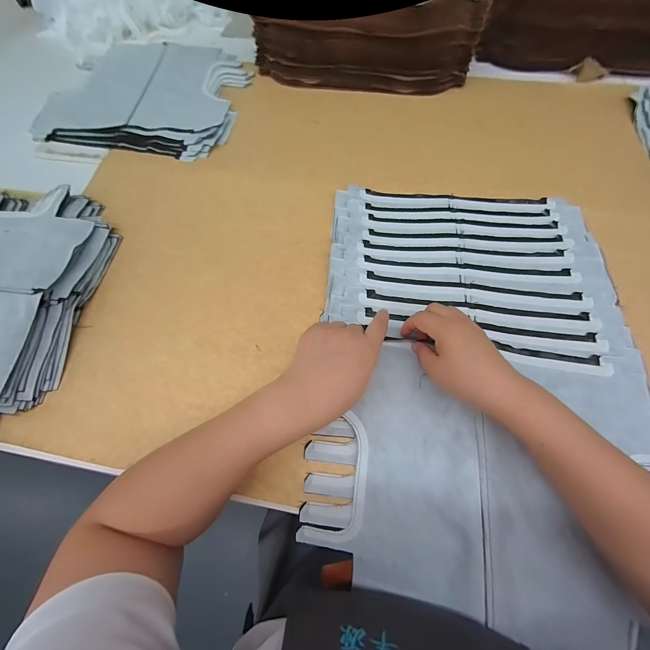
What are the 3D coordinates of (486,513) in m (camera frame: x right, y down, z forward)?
(0.150, 0.176, 0.262)

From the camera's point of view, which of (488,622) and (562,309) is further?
(562,309)

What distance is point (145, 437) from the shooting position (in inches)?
12.46

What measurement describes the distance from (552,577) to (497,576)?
5.9 centimetres

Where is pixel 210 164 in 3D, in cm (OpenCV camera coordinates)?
(-20.1, -28.2, 49.4)

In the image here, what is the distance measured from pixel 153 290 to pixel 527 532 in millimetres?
507

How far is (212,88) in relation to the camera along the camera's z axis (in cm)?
56.9

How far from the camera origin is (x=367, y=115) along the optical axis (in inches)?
22.10

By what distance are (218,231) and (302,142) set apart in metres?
0.243

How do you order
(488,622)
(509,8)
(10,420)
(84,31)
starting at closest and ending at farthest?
1. (488,622)
2. (10,420)
3. (509,8)
4. (84,31)

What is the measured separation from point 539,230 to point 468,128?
10.99 inches

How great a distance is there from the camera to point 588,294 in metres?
0.362

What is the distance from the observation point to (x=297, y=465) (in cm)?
30.2

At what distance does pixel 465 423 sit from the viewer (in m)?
0.300

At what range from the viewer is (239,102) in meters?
0.556

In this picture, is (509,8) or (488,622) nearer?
(488,622)

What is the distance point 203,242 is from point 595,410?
0.539m

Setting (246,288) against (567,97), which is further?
(567,97)

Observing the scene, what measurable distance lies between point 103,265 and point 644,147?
0.882 meters

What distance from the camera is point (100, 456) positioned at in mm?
308

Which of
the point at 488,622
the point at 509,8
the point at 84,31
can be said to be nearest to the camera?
the point at 488,622

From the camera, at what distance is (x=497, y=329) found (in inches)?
13.78

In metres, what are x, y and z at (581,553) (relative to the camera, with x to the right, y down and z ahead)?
(0.239, 0.214, 0.263)
